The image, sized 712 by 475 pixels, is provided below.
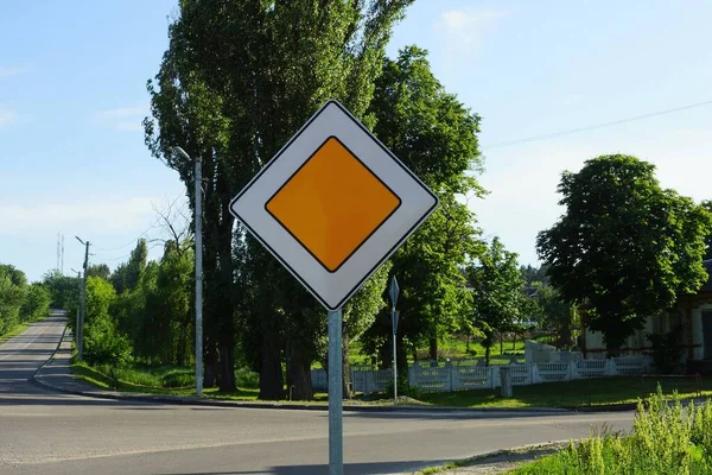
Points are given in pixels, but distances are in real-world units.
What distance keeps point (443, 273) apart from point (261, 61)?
16.0 m

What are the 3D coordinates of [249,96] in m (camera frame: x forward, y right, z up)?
(27.86, -3.52, 4.66)

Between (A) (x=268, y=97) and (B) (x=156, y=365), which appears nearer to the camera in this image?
(A) (x=268, y=97)

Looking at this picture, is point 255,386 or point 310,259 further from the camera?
point 255,386

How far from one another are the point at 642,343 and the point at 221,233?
74.0ft

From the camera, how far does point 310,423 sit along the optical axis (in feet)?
59.5

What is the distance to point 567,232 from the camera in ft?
129

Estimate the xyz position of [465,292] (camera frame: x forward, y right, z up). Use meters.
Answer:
(43.06, 5.62, -2.83)

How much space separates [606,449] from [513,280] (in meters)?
56.0

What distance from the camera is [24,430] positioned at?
15.8 m

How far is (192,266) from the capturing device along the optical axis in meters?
52.0

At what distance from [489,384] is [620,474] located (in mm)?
28631

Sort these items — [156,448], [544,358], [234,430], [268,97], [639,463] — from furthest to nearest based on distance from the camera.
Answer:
1. [544,358]
2. [268,97]
3. [234,430]
4. [156,448]
5. [639,463]

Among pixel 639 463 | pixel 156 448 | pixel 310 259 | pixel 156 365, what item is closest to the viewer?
pixel 310 259

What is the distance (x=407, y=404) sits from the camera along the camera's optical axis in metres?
25.3

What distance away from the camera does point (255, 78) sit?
2777cm

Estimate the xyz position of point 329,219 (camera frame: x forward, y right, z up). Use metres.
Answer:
(3.50, -0.11, 0.08)

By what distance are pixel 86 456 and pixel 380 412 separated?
11.7m

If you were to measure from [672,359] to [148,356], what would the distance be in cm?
3531

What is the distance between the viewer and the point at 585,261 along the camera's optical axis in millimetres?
39125

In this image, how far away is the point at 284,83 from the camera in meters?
27.3

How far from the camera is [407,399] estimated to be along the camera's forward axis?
2664 centimetres

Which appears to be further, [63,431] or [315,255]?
[63,431]
